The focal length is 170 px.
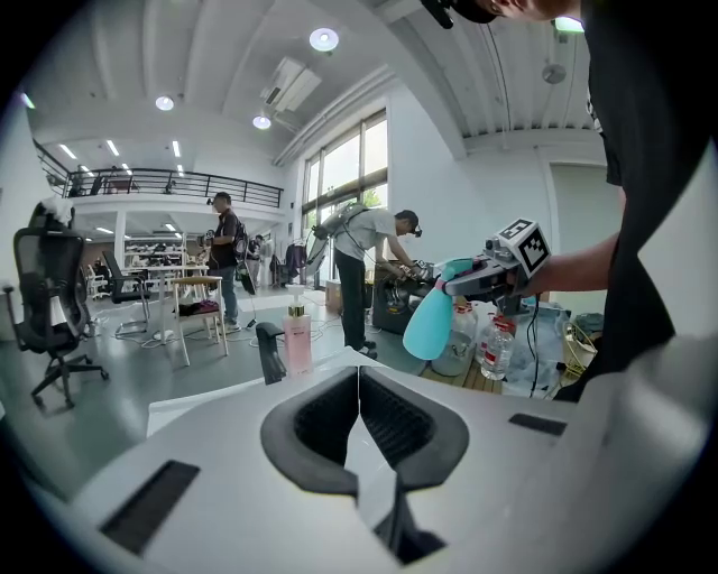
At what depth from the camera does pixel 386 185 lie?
330.3 centimetres

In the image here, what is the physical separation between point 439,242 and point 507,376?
1.939 meters

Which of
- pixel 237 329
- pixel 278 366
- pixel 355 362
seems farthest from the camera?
pixel 237 329

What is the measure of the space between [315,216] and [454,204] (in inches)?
158.97

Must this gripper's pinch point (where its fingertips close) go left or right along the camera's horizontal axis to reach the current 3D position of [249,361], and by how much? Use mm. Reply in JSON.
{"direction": "left", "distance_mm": 943}

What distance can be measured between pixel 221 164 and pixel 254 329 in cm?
596.0

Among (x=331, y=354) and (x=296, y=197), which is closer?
(x=331, y=354)

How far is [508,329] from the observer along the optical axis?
130.2cm

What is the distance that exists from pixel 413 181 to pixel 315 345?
2.839m

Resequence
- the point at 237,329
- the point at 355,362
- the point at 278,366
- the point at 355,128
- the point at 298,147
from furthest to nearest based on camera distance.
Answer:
the point at 298,147
the point at 355,128
the point at 237,329
the point at 355,362
the point at 278,366

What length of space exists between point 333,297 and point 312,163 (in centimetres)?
507.5

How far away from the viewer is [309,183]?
5253mm

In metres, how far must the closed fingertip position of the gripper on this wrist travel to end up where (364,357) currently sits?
0.496

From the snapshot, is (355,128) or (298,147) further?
(298,147)

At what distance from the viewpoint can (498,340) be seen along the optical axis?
1.304 m

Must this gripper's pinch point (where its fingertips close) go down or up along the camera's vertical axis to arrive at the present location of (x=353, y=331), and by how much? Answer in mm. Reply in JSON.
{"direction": "down", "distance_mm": 366}

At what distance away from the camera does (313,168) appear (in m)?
5.060

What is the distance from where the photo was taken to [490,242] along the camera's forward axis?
10.28 inches

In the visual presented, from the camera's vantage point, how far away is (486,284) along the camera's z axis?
23.3 centimetres

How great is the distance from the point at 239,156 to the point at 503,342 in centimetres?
800.8

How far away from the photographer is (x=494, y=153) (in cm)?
159.2

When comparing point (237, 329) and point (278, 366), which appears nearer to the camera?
point (278, 366)

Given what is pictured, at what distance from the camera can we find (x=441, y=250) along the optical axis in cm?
233.2

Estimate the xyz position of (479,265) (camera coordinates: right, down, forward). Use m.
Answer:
(0.223, -0.039, 0.275)

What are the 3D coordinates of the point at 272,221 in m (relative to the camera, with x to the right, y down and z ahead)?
(-3.267, -2.432, 5.725)

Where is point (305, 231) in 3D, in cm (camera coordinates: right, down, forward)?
(-180.9, -185.1, 543.8)

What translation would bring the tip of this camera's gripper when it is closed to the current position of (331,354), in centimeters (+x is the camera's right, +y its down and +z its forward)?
(-10.5, 18.8, 45.5)
